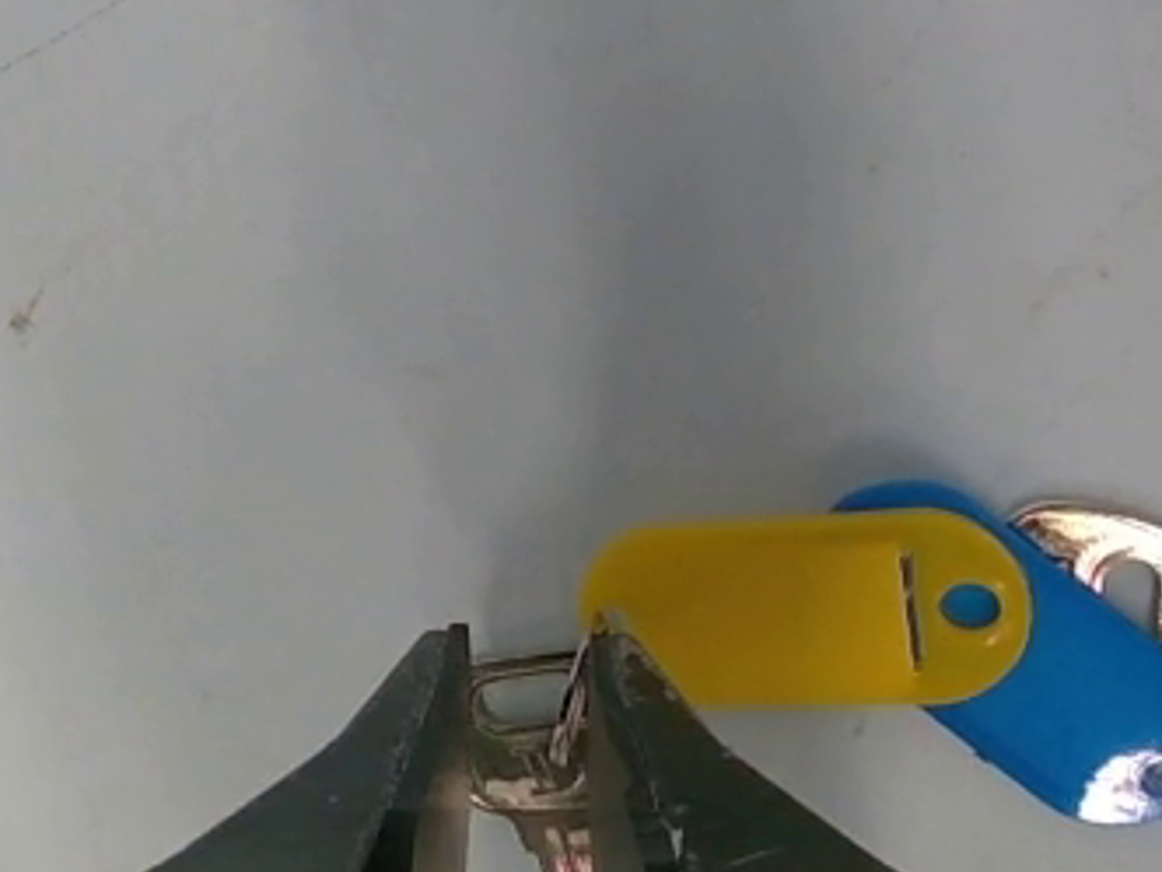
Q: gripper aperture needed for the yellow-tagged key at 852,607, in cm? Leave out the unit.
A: 2.1
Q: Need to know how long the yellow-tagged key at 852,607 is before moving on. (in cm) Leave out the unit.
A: 4.9
